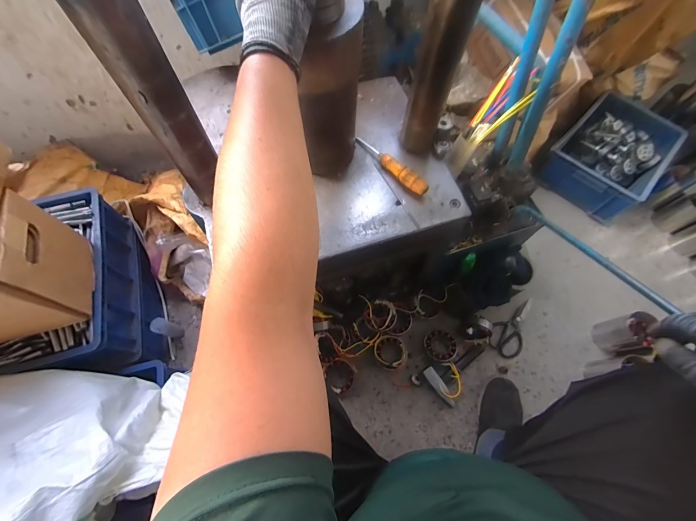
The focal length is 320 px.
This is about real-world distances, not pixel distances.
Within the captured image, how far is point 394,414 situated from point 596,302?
769 mm

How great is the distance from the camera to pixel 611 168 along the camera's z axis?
42.71 inches

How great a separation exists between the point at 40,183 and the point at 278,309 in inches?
41.99

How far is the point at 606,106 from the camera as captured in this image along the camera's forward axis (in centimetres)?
111.2

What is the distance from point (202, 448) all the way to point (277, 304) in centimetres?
8.9

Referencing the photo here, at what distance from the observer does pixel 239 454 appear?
17.2 centimetres

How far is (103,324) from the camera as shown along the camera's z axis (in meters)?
0.655

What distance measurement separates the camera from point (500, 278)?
2.580 ft

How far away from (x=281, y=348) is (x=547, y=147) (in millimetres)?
1194

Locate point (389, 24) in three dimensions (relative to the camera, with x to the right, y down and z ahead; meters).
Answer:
(0.105, -0.591, 0.796)

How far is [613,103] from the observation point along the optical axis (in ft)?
3.630

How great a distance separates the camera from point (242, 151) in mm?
250

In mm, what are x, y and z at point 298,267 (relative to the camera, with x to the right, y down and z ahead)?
(-35, 5, 228)

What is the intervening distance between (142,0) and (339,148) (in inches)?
26.06

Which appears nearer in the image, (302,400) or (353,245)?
(302,400)

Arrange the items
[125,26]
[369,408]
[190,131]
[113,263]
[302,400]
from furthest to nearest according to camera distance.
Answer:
[369,408]
[113,263]
[190,131]
[125,26]
[302,400]

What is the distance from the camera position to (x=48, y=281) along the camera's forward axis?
0.551m

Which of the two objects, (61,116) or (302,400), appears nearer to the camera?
(302,400)

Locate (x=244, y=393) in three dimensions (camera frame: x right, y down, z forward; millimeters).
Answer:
(-60, 77, 184)

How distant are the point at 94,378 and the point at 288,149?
613 mm

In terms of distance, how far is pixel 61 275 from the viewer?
1.923 feet

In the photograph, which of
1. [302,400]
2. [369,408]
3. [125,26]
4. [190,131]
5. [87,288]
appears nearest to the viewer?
[302,400]
